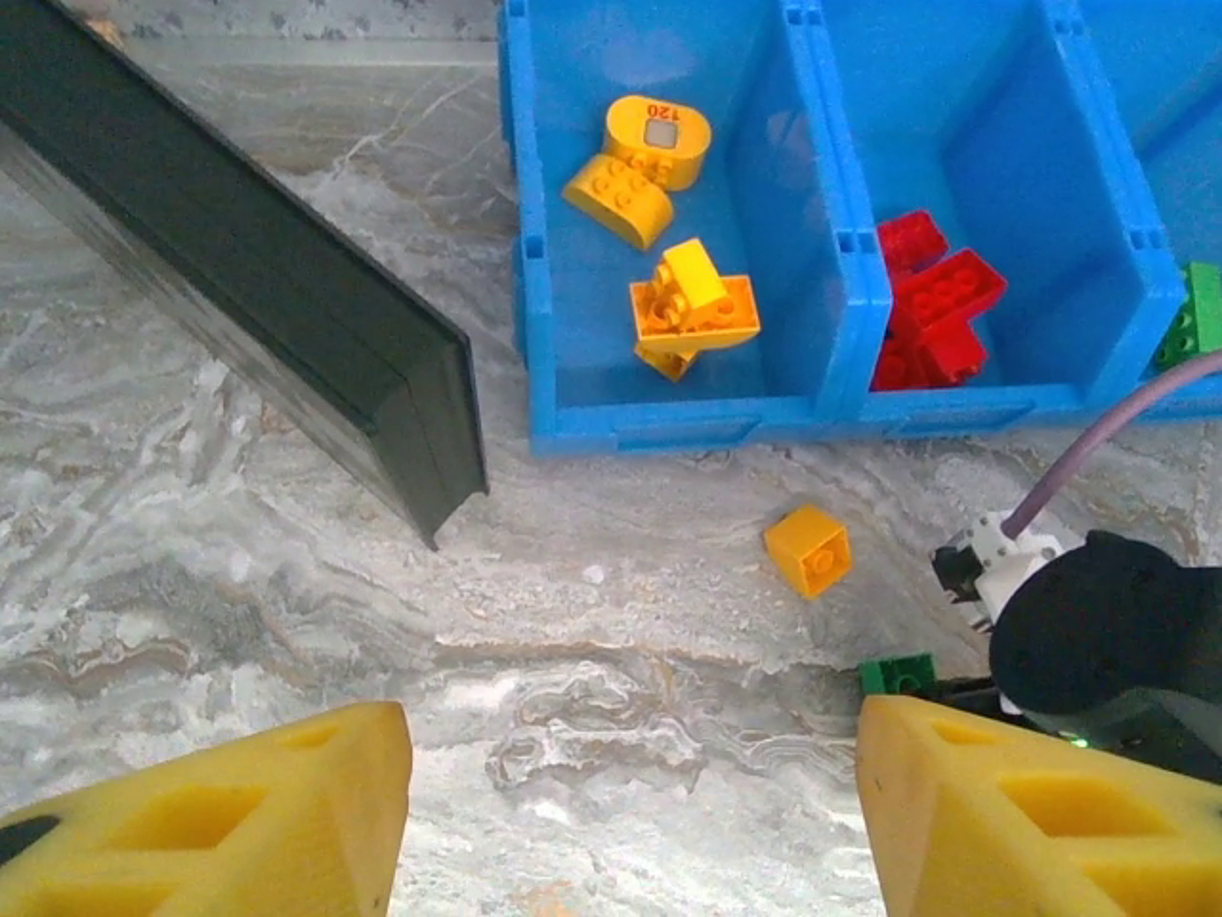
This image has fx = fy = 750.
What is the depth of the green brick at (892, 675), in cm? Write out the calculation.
True span ≈ 3.6 cm
Edge pixels: (862, 678), (934, 671)
Apparent span = √((934 − 862)² + (678 − 671)²) = 72 px
Distance = focal length × true span / apparent span = 750 × 3.6 / 72 = 37.5 cm
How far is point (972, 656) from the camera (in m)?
0.41
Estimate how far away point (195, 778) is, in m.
0.07
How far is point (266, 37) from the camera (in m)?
0.48
